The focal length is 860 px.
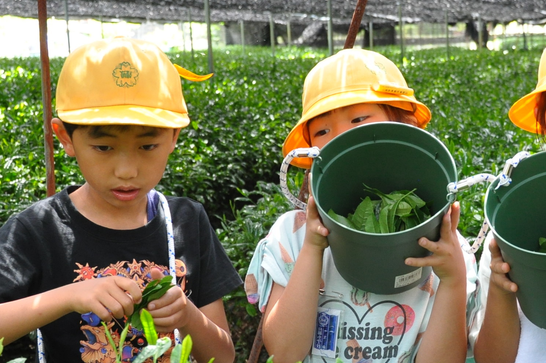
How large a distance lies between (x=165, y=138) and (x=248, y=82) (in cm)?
868

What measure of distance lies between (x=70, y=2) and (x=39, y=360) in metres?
25.2

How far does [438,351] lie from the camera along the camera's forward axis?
1681 millimetres

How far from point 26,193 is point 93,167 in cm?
235

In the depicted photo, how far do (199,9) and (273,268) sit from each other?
81.0 ft

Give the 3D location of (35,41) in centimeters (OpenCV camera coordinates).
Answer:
(-1211, -717, 4688)

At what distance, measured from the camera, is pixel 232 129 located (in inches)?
261

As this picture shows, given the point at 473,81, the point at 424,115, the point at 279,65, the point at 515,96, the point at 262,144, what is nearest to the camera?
the point at 424,115

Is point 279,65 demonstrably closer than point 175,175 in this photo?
No

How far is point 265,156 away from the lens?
655 cm

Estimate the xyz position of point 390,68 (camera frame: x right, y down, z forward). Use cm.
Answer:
(27, -26, 199)

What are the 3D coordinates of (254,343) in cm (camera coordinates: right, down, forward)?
(-5, 44, 235)

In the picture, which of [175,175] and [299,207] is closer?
[299,207]

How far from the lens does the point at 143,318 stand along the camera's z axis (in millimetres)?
1216

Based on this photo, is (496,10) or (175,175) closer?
(175,175)

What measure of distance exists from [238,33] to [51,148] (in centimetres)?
4411

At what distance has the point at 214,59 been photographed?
1998cm

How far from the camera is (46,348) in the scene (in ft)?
6.78

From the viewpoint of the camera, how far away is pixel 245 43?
1789 inches

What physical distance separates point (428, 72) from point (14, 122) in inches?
317

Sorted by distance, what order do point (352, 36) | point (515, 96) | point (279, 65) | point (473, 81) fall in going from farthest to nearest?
point (279, 65)
point (473, 81)
point (515, 96)
point (352, 36)

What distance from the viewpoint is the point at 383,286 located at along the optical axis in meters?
1.63

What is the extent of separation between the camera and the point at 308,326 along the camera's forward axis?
175 centimetres
